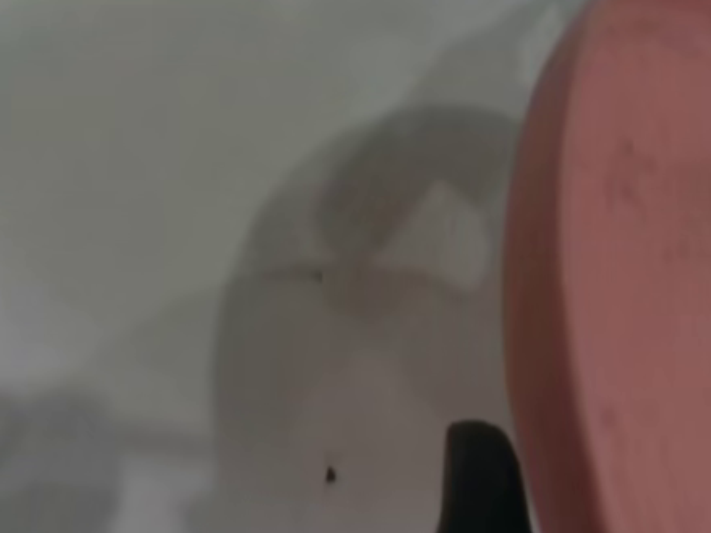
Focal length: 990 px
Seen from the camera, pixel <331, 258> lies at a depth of 33.9 centimetres.
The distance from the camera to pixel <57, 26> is 31.8 centimetres.
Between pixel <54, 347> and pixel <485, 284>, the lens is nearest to pixel <54, 347>.
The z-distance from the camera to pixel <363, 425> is 33.2 centimetres.
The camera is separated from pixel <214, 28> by 33.9 centimetres.
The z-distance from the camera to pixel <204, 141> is 33.0 centimetres.
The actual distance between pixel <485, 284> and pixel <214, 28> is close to 13.2 centimetres.
